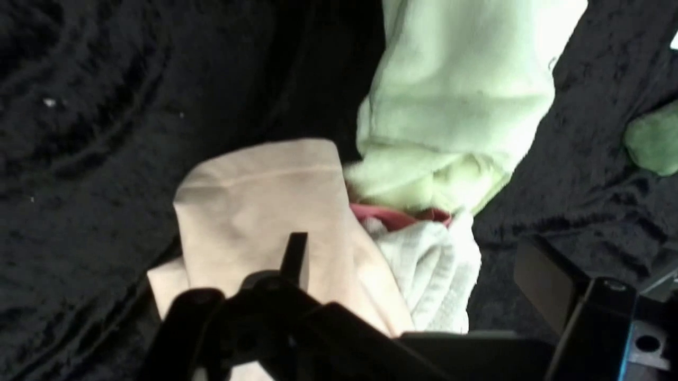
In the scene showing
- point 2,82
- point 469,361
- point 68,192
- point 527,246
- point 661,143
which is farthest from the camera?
point 661,143

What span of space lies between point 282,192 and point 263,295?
0.414ft

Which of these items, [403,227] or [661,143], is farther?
[661,143]

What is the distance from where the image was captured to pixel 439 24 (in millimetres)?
236

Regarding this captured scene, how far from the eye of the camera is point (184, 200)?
229mm

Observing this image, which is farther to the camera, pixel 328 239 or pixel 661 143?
pixel 661 143

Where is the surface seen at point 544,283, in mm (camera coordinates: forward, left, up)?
(137, -72, -32)

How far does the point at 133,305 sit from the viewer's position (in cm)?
30.7

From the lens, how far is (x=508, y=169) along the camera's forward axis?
0.876 feet

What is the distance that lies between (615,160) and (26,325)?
0.528 m

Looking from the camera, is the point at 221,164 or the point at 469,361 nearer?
the point at 469,361

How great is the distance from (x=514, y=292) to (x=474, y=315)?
5.1 cm

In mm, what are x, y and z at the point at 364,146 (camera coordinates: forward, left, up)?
(270, -16, 33)

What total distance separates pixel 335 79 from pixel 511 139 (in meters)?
0.125

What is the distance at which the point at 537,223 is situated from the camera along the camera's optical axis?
0.386m

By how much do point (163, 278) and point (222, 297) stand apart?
0.658ft

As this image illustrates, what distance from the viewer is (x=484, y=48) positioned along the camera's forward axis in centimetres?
24.0

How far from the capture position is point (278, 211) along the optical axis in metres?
0.231

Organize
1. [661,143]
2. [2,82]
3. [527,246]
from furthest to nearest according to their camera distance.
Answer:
[661,143]
[2,82]
[527,246]

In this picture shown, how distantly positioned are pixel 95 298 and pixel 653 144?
0.496m

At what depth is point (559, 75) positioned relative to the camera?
31.7 centimetres

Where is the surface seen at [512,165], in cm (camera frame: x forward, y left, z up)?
(26.5, -11.7, 1.9)

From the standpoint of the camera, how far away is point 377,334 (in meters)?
0.087
